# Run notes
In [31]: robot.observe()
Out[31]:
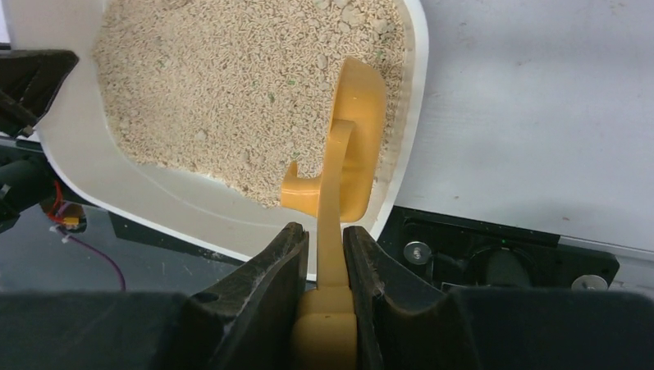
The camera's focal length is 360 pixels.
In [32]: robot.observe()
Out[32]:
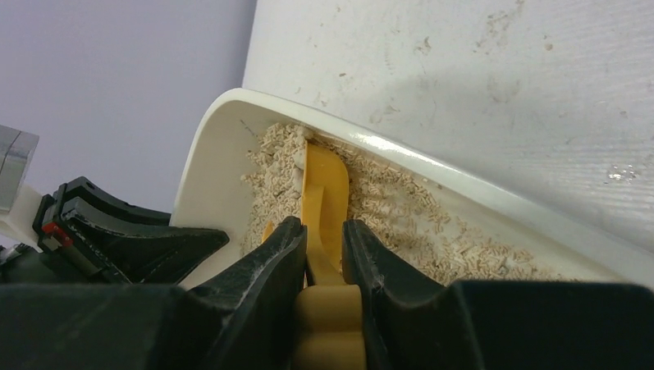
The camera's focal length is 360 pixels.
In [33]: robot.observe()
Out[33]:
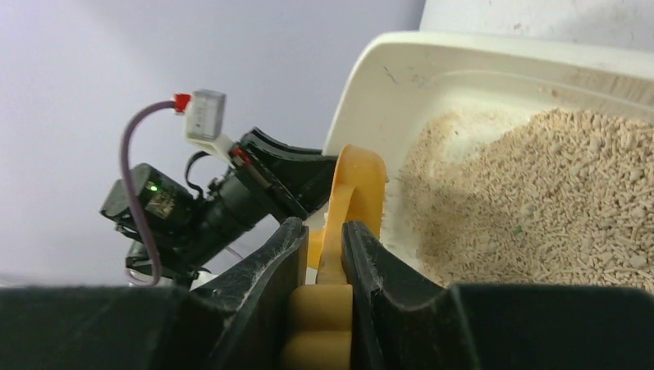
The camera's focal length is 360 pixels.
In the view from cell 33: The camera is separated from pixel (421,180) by 34.3 centimeters.
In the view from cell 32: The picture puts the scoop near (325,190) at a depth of 20.7 centimeters.
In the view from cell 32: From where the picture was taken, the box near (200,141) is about 27.7 centimeters away.
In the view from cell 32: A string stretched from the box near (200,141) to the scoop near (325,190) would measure 12.4 centimeters.
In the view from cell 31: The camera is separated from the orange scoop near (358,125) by 19.2 centimeters.
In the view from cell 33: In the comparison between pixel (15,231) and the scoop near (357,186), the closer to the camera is the scoop near (357,186).
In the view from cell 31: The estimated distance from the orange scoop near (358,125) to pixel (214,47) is 21.2 centimeters.
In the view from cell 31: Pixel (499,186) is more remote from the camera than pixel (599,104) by 5.5 centimeters.
